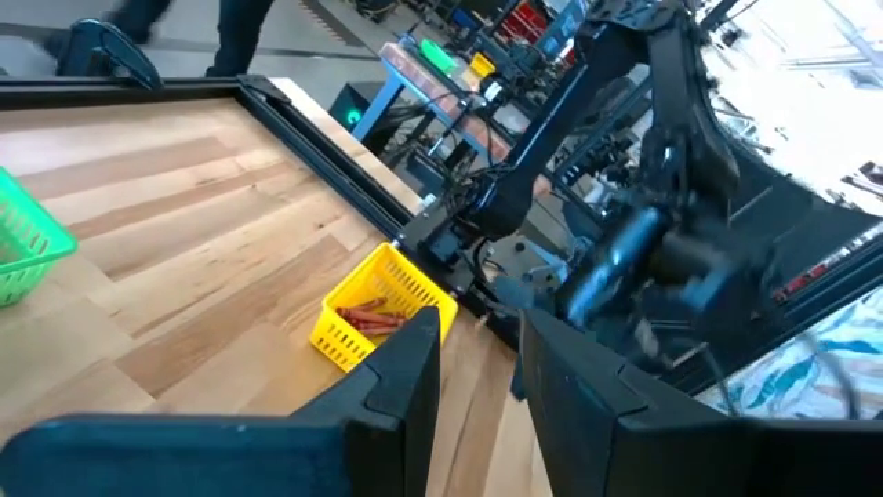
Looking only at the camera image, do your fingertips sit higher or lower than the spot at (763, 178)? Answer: The fingertips are lower in the camera image.
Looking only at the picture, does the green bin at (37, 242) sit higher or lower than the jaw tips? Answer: In the picture, the green bin at (37, 242) appears higher than the jaw tips.
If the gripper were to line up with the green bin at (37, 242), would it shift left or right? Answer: The answer is left.
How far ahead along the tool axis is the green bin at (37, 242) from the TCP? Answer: Around 6.4 inches to go.
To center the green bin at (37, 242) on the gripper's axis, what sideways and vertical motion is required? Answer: Shift 10.4 inches left and 1.3 inches down.
